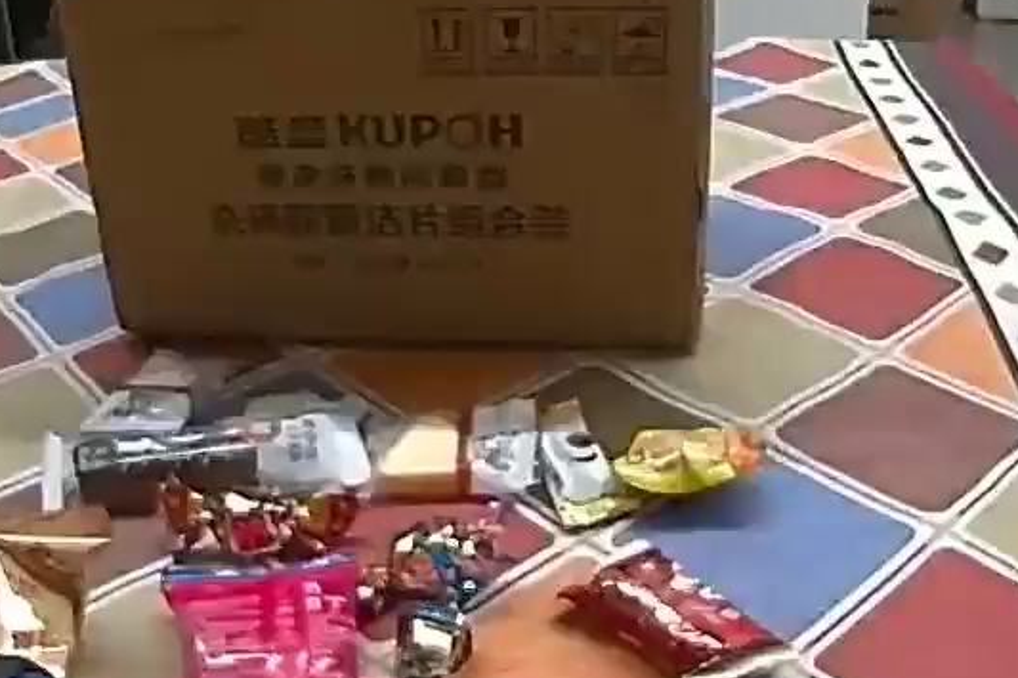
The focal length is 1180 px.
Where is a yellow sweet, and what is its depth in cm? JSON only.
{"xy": [688, 463], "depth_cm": 35.2}
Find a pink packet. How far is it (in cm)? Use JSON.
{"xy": [274, 669], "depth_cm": 27.4}
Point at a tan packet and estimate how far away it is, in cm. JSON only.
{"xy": [6, 612], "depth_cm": 27.6}
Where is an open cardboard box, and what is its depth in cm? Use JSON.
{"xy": [392, 125], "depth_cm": 39.9}
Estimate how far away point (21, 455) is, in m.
0.390
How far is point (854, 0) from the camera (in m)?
1.553
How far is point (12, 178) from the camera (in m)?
0.631
